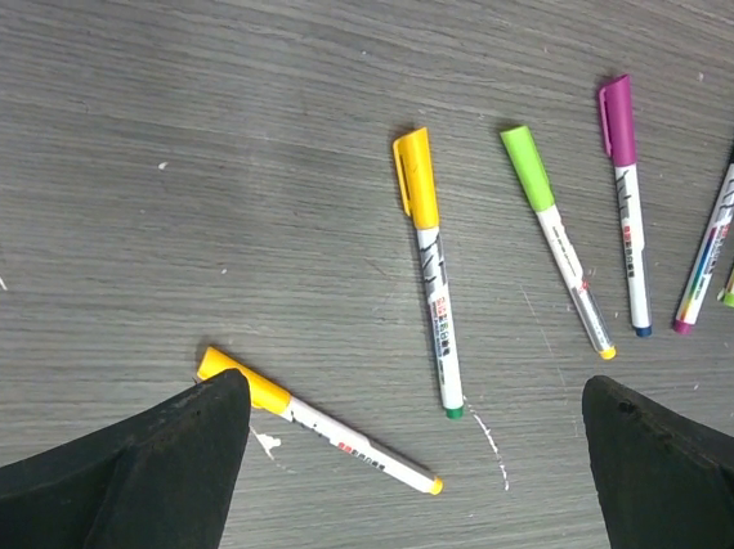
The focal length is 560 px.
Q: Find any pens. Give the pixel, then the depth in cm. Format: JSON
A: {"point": [441, 322], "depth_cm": 26}
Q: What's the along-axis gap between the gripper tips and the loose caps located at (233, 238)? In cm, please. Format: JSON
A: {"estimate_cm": null}
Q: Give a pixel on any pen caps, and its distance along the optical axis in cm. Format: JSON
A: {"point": [416, 178], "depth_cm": 23}
